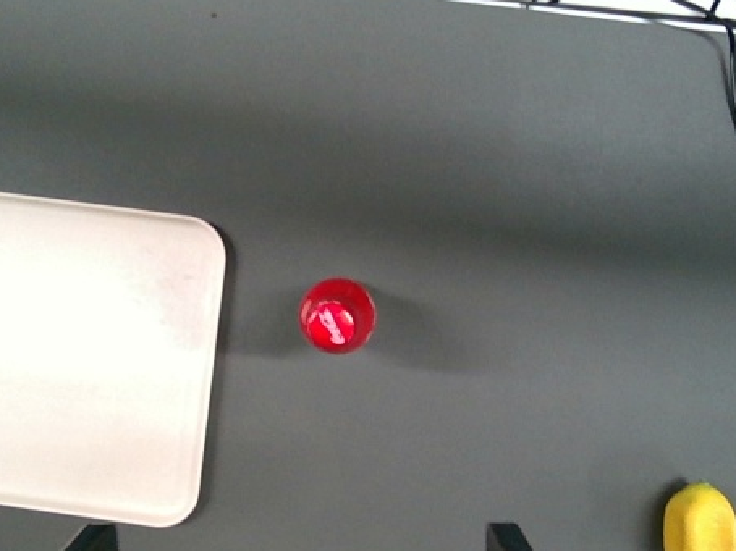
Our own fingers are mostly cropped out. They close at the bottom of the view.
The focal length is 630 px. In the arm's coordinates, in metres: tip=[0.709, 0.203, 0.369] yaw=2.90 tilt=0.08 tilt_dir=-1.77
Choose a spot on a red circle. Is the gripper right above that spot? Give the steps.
Red circle: at (338, 317)
Where the gripper would land: (327, 361)
Gap right in the picture ≈ 0.011 m
Gap up in the picture ≈ 0.046 m
Picture right, in the arm's axes = (cos(yaw), sin(yaw)) = (cos(2.90), sin(2.90)) = (-0.971, 0.239)
Picture up, in the arm's axes = (-sin(yaw), cos(yaw)) = (-0.239, -0.971)
Move = gap right × picture right + gap up × picture up = 0.011 × (-0.971, 0.239) + 0.046 × (-0.239, -0.971) = (-0.022, -0.042) m
New position = tip + move = (0.709, 0.203) + (-0.022, -0.042) = (0.687, 0.161) m
Distance to move = √((-0.022)² + (-0.042)²) = 0.047 m
Lined up (within 0.02 m)? 0.047 ≥ 0.02, so no
